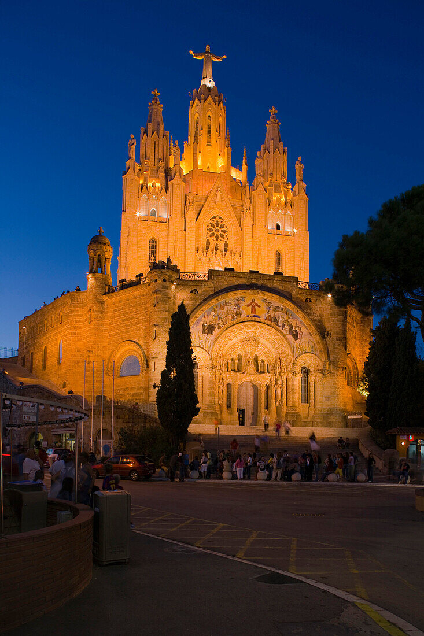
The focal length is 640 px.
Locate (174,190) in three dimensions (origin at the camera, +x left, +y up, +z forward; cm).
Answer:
(306, 1055, 5256)

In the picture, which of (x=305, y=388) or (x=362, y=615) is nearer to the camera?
(x=362, y=615)

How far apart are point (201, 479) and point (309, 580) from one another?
744 inches

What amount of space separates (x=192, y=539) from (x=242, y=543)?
0.96 m

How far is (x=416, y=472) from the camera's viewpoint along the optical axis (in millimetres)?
26625

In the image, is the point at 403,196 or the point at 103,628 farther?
the point at 403,196

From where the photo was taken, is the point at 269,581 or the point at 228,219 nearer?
the point at 269,581

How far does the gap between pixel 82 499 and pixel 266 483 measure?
15284 mm

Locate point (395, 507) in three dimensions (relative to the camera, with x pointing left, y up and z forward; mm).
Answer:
(-4919, -5082, 17047)

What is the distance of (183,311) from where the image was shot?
34281 millimetres

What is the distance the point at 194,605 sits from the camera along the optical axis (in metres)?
7.06

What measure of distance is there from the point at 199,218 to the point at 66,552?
47.7 metres

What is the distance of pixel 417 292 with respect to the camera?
20984 mm

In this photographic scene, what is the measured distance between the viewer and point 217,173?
57125 millimetres

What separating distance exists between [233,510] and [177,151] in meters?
42.6

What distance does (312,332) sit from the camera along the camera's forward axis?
40781 millimetres

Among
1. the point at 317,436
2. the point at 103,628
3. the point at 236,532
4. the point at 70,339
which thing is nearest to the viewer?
the point at 103,628

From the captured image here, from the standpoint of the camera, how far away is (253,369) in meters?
41.9

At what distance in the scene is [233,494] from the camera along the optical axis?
19922mm

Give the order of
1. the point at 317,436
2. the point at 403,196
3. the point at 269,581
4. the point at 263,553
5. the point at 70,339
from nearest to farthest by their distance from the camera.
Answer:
the point at 269,581, the point at 263,553, the point at 403,196, the point at 317,436, the point at 70,339

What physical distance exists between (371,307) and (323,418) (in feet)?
56.8

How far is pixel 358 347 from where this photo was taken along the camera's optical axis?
4459cm

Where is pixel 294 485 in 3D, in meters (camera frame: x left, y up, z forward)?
(-3.16, -6.40, 24.30)
